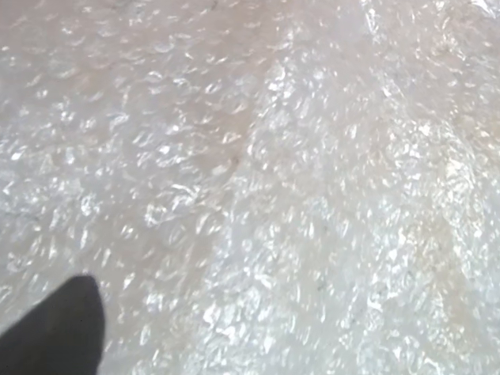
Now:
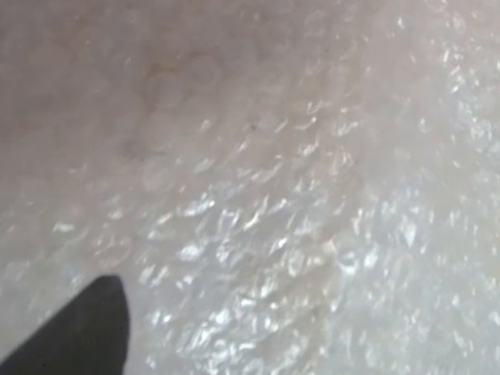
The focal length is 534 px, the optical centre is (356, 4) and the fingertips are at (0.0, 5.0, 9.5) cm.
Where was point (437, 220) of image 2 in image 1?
[337, 98]
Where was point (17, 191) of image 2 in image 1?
[35, 0]
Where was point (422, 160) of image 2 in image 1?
[333, 52]
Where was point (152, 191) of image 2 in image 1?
[133, 26]
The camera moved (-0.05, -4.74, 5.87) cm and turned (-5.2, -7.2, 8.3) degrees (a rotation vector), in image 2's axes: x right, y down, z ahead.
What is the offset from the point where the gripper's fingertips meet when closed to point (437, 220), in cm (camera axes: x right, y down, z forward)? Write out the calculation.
In image 1: (337, 98)
Lens distortion: small
Without the rotation = (337, 98) rotated by (5.2, 7.2, -8.3) degrees = (414, 46)
Shift in y = 46 - 220 = -174 px
Pixels from centre = 46 - 4 = 42 px
Depth = (focal length * move down - pixels from centre * move ahead) / shift = (534 * (-4.74) - 42 * 5.87) / (-174) = (-2531.16 - 246.54) / (-174) = -2777.7 / (-174) = 16.0 cm
Right of the camera ≈ 2.4 cm
Down from the camera ≈ 6.1 cm
Offset = (right, down, depth) - fingertips = (2.4, 6.1, 16.0) - (0.0, 5.0, 9.5) = (2.4, 1.1, 6.5) cm
Would closing now pinch that exact spot? no
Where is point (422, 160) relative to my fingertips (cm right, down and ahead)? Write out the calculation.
In image 1: (333, 52)
Lens distortion: small
Without the rotation = (333, 52) rotated by (5.2, 7.2, -8.3) degrees = (404, 2)
Shift in y = 2 - 160 = -158 px
Pixels from centre = 2 - 4 = -2 px
Depth = (focal length * move down - pixels from centre * move ahead) / shift = (534 * (-4.74) - (-2) * 5.87) / (-158) = (-2531.16 - (-11.74)) / (-158) = -2519.42 / (-158) = 15.9 cm
Right of the camera ≈ 2.0 cm
Down from the camera ≈ 4.3 cm
Offset = (right, down, depth) - fingertips = (2.0, 4.3, 15.9) - (0.0, 5.0, 9.5) = (2.0, -0.7, 6.4) cm
Would closing now pinch that exact spot? no
